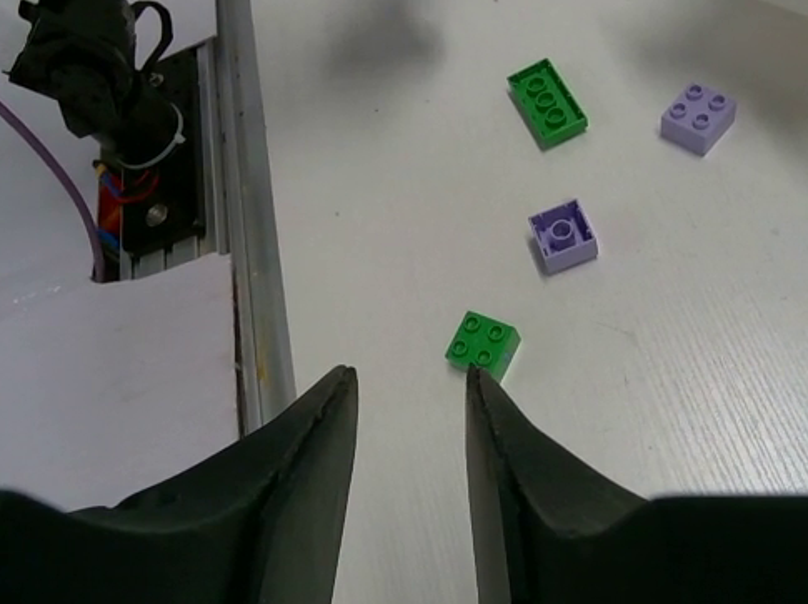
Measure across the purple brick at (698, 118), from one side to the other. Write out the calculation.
Actual size ≈ 3.4 cm
Edge pixels: (677, 100), (720, 137)
Apparent size = √((720 - 677)² + (137 - 100)²) = 57 px
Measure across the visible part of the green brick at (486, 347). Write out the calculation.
Actual size ≈ 3.5 cm
Edge pixels: (457, 333), (511, 360)
Apparent size = √((511 - 457)² + (360 - 333)²) = 60 px
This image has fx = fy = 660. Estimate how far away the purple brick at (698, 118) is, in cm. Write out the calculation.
Distance from the camera = focal length × actual size / apparent size = 660 × 3.4 / 57 = 39.4 cm
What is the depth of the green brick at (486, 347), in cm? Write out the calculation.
Distance from the camera = focal length × actual size / apparent size = 660 × 3.5 / 60 = 38.5 cm
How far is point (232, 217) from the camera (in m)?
0.503
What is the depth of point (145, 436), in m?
0.438
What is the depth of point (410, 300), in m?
0.423
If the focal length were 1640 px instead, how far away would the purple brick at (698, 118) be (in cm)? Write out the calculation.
Distance from the camera = focal length × actual size / apparent size = 1640 × 3.4 / 57 = 97.8 cm
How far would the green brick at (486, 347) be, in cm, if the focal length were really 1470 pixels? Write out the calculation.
Distance from the camera = focal length × actual size / apparent size = 1470 × 3.5 / 60 = 85.8 cm
